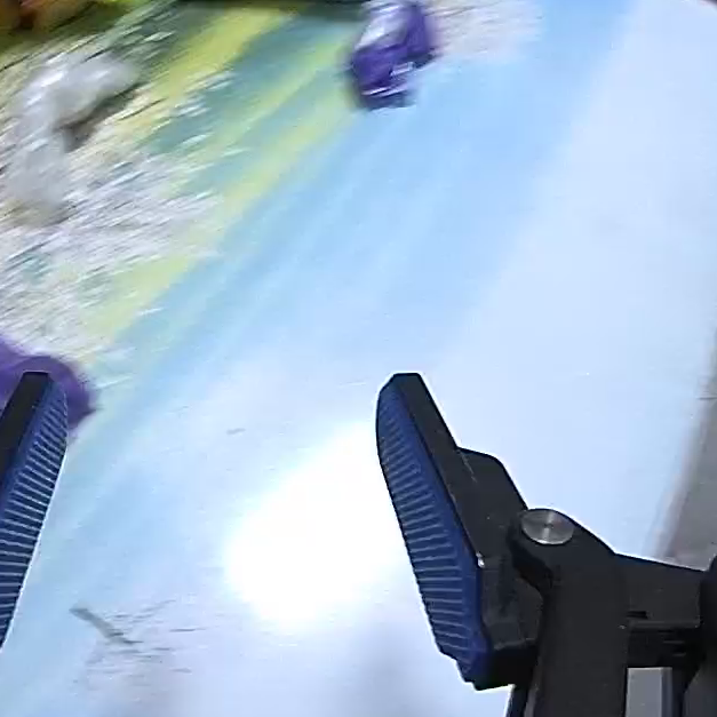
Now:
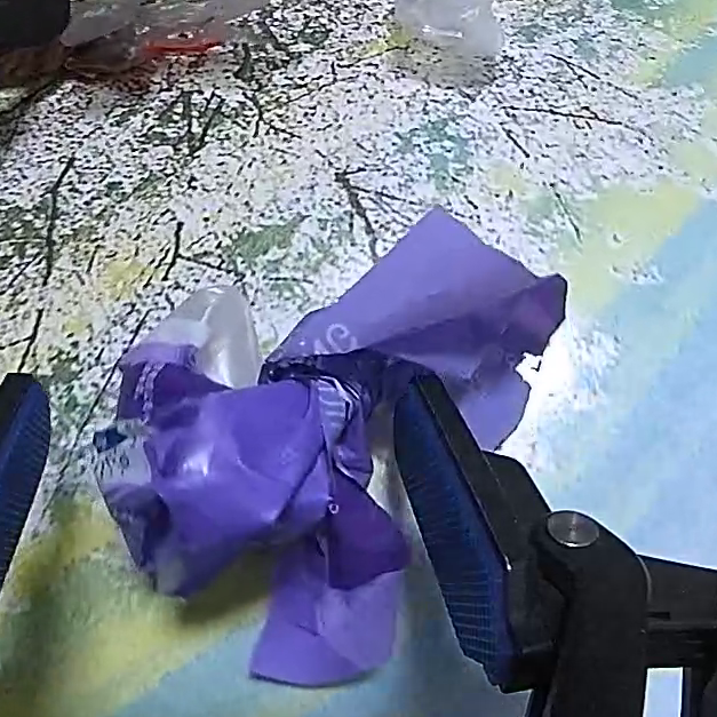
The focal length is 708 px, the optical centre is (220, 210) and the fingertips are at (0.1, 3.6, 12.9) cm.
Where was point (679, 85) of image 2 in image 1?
[195, 192]
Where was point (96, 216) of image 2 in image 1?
out of view
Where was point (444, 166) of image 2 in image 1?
[34, 271]
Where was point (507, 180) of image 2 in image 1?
[70, 271]
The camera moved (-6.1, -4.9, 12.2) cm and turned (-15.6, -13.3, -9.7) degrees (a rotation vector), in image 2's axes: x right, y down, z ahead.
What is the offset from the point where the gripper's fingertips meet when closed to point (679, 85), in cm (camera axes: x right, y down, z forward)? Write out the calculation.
Same point in image 1: (195, 192)
Lens distortion: too large to triangulate
Depth: about 16.3 cm
Right of the camera: about 12.7 cm
Down from the camera: about -3.4 cm
Offset = (right, down, depth) - fingertips = (12.7, -3.4, 16.3) - (0.1, 3.6, 12.9) = (12.6, -7.0, 3.4) cm
If I closed now, would that point be between the fingertips? no
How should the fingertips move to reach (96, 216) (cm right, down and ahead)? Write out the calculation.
Same point in image 1: out of view, so can't triangulate
Depth: about 17.9 cm
Right of the camera = (x - centre x) * depth / focal length = (96 - 220) * 17.9 / 708 = -3.1 cm
Down from the camera = (y - centre y) * depth / focal length = (216 - 210) * 17.9 / 708 = 0.2 cm
Offset = (right, down, depth) - fingertips = (-3.1, 0.2, 17.9) - (0.1, 3.6, 12.9) = (-3.2, -3.4, 5.0) cm
If I closed now, would that point be between the fingertips? no
